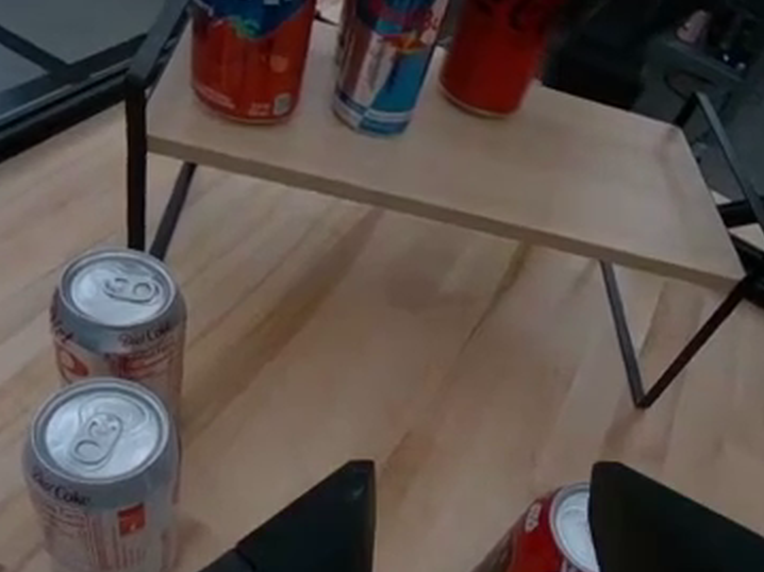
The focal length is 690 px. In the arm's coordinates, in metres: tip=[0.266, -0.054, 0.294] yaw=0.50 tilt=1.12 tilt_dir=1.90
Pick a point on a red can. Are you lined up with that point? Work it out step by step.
Red can: pixel (252, 20)
Spot straight below the gripper: below the picture
Error right in the picture ~ -0.080 m
Error up in the picture ~ 0.325 m
Picture right, in the arm's axes = (cos(yaw), sin(yaw)) = (cos(0.50), sin(0.50)) = (0.878, 0.479)
Picture up, in the arm's axes = (-sin(yaw), cos(yaw)) = (-0.479, 0.878)
Move = error right * picture right + error up * picture up = -0.080 * (0.878, 0.479) + 0.325 * (-0.479, 0.878) = (-0.226, 0.247) m
Goal = tip + move = (0.266, -0.054) + (-0.226, 0.247) = (0.040, 0.193) m
Length of the move = sqrt((-0.226)**2 + 0.247**2) = 0.335 m
Lined up (within 0.02 m)? 0.335 >= 0.02, so no
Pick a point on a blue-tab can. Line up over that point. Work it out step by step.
Blue-tab can: pixel (392, 30)
Spot straight below the gripper: below the picture
Error right in the picture ~ -0.006 m
Error up in the picture ~ 0.351 m
Picture right, in the arm's axes = (cos(yaw), sin(yaw)) = (cos(0.50), sin(0.50)) = (0.878, 0.479)
Picture up, in the arm's axes = (-sin(yaw), cos(yaw)) = (-0.479, 0.878)
Move = error right * picture right + error up * picture up = -0.006 * (0.878, 0.479) + 0.351 * (-0.479, 0.878) = (-0.173, 0.305) m
Goal = tip + move = (0.266, -0.054) + (-0.173, 0.305) = (0.093, 0.251) m
Length of the move = sqrt((-0.173)**2 + 0.305**2) = 0.351 m
Already lined up (within 0.02 m)? 0.351 >= 0.02, so no
